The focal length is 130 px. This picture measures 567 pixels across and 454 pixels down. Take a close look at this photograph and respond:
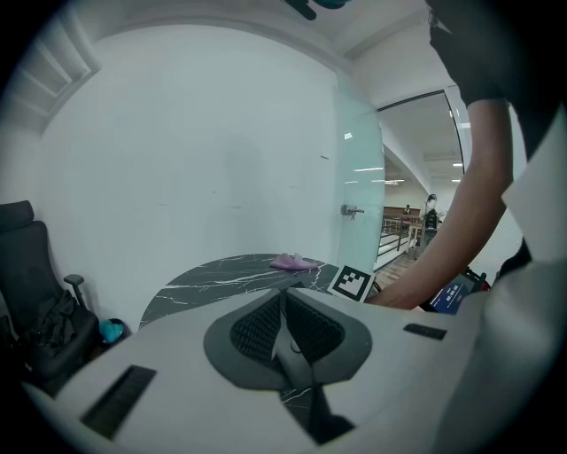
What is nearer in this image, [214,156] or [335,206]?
[214,156]

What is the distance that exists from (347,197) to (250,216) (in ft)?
2.646

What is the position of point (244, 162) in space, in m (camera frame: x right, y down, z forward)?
(-0.220, -0.346, 0.683)

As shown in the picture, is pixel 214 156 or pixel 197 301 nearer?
pixel 197 301

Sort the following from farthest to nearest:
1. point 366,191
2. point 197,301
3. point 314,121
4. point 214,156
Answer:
point 366,191 > point 314,121 > point 214,156 > point 197,301

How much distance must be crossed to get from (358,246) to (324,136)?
1.022 meters

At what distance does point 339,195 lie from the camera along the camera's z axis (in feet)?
3.437

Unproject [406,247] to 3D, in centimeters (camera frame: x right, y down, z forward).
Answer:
(324.6, 59.5, 281.2)

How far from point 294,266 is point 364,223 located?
975 millimetres

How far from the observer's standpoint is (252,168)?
711 mm

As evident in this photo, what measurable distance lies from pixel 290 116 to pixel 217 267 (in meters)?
1.006

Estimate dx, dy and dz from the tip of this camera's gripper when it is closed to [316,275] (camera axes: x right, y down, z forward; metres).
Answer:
(0.136, 0.167, 0.452)

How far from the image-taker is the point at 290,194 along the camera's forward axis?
0.846m

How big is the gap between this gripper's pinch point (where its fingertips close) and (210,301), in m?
0.390

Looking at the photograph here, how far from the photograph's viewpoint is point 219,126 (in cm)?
57.9

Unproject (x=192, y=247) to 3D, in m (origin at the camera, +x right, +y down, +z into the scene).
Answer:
(-0.481, 0.118, 0.623)

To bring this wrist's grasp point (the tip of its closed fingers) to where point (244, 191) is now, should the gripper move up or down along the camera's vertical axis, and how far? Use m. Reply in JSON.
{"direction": "up", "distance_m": 0.244}

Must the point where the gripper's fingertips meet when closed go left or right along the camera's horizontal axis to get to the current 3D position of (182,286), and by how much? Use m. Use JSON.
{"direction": "left", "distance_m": 0.387}

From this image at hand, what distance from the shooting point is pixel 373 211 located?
4.035ft

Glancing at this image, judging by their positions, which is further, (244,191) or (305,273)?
(244,191)

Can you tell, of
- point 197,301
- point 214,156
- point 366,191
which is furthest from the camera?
point 366,191

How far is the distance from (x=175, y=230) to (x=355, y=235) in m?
1.349

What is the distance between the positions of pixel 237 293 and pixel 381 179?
167.8cm

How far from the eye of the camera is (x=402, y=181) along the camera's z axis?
411.7 cm

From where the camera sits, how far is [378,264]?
194.5 cm

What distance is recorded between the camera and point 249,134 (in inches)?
26.12

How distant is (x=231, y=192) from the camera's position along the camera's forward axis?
68.3cm
